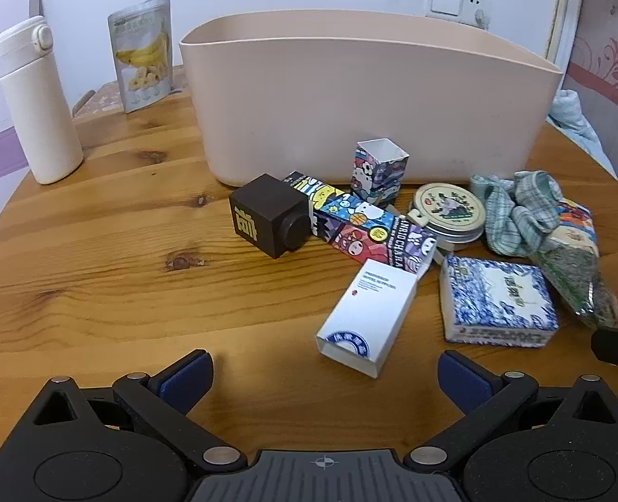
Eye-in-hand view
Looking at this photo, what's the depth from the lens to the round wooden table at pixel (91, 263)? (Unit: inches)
Approximately 8.5 inches.
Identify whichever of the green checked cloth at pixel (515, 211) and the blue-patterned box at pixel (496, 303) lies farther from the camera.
The green checked cloth.
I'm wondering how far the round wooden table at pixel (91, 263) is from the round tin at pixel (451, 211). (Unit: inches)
Approximately 9.9 inches.
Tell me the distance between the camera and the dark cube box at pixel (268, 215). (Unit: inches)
Approximately 7.8 inches.
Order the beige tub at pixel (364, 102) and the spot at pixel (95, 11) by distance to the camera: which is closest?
The beige tub at pixel (364, 102).
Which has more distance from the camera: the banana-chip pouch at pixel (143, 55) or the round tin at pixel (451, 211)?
The banana-chip pouch.
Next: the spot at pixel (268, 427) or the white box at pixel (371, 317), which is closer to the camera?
The spot at pixel (268, 427).
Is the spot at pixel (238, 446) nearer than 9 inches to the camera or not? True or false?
True.
